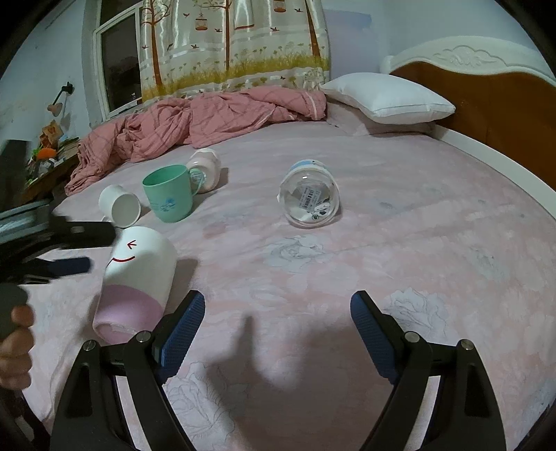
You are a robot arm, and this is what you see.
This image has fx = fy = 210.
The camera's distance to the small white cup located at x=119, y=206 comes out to 13.5 inches.
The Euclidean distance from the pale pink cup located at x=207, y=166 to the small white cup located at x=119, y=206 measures 8.1 inches.
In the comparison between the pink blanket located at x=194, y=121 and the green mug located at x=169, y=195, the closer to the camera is the green mug.
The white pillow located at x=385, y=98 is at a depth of 21.9 inches.
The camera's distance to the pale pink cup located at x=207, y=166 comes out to 16.3 inches.
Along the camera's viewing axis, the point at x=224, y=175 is 20.1 inches out.
